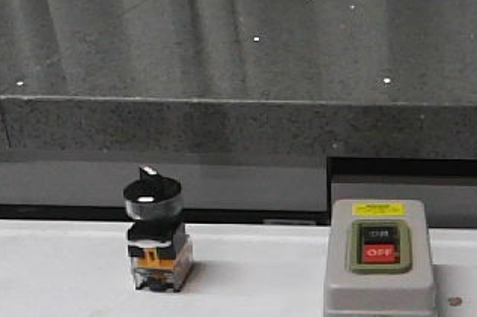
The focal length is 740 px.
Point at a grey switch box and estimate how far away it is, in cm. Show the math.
Position in the image: (379, 280)
Edges: (325, 280), (434, 280)
Apparent size = 434 - 325 = 109 px
True size: about 5.6 cm
Distance = focal length * true size / apparent size = 740 * 5.6 / 109 = 38.0 cm
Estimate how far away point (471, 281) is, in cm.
47.2
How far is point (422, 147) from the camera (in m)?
0.496
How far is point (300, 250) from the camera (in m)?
0.512
